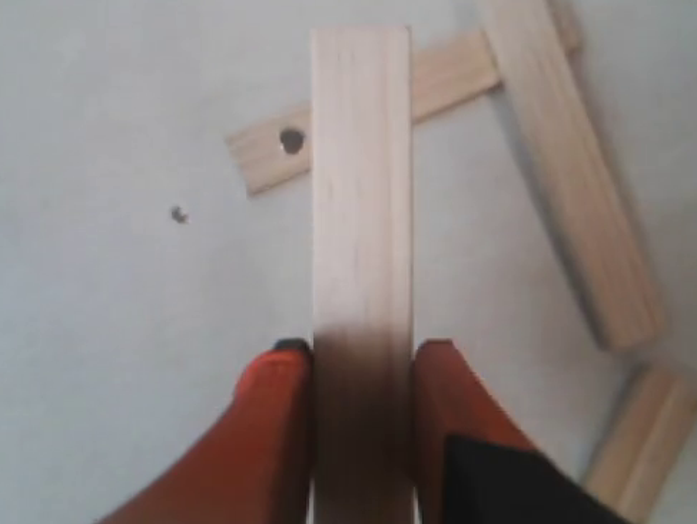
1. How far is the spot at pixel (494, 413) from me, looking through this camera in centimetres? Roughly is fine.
9
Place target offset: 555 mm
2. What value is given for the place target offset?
555 mm
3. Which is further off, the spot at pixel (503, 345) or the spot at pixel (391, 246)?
spot at pixel (503, 345)
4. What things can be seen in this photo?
Wooden sticks, reddish gripper fingers, a pale surface
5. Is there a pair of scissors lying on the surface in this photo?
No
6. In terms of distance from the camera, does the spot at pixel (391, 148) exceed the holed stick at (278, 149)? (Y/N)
N
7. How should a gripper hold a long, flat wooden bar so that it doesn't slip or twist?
Firmly, by its two long sides
